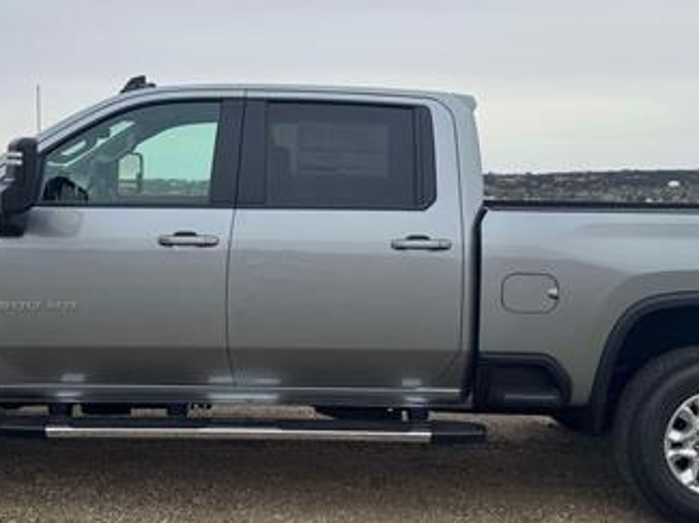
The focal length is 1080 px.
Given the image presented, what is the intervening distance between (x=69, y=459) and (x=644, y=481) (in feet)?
9.55

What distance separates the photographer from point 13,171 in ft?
15.1

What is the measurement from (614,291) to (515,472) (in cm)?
145

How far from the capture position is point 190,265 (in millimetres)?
4795

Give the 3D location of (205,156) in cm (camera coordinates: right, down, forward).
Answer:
(-67, -49, 498)

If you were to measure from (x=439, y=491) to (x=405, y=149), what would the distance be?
1718mm

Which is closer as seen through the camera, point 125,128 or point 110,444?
point 125,128

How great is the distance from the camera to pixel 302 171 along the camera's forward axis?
197 inches

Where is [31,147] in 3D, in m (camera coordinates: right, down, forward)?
(-1.38, -0.49, 4.62)

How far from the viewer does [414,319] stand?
4876 mm

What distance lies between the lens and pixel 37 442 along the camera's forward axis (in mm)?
6096

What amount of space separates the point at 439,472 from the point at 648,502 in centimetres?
116

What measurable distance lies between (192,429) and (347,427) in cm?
69

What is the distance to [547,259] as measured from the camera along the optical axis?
4.88 metres

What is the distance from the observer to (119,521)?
4758 millimetres

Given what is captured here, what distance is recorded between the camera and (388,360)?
4947mm

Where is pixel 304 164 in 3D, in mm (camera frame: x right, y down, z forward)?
(-211, -449, 5000)

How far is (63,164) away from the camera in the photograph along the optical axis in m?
4.91

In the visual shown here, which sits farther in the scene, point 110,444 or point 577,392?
point 110,444

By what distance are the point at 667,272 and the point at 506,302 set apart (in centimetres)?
73

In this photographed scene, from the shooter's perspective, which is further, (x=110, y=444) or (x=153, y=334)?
(x=110, y=444)
